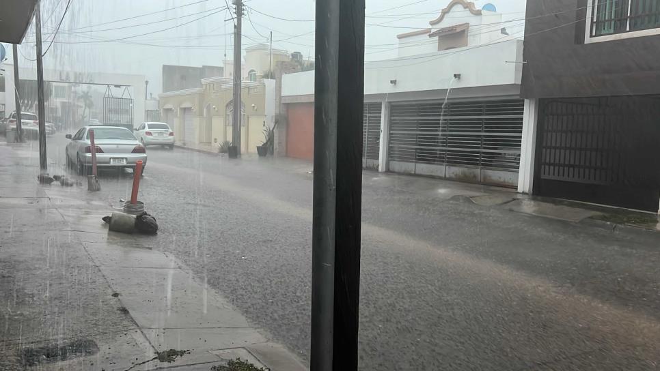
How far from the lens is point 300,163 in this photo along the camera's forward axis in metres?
17.4

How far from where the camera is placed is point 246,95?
19688 millimetres

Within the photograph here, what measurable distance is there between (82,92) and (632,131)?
10.2 metres

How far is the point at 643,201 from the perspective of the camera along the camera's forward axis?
31.2ft

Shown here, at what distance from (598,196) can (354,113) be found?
9.76 m

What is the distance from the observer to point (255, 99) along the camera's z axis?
20.0 meters

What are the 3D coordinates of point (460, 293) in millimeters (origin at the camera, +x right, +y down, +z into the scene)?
(1174, 977, 4734)

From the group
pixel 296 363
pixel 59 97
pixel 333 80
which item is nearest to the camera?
pixel 333 80

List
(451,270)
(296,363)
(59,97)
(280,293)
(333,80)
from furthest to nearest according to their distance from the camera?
1. (59,97)
2. (451,270)
3. (280,293)
4. (296,363)
5. (333,80)

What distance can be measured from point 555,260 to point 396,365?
12.6 ft

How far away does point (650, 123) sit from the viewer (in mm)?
9500

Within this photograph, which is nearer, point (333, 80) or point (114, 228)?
point (333, 80)

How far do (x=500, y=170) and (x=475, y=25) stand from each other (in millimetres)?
4323

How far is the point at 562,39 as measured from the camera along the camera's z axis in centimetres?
1040

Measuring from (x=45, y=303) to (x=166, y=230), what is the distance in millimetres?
3280

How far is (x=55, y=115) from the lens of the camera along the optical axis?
529 inches

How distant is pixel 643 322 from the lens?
419 centimetres

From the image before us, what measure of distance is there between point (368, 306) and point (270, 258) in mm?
1840

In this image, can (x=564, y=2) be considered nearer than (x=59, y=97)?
Yes

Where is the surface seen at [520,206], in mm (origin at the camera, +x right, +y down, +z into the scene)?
(3708, 418, 10188)

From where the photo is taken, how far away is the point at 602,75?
382 inches

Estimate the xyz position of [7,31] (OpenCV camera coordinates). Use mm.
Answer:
(-4878, -2333, 7945)
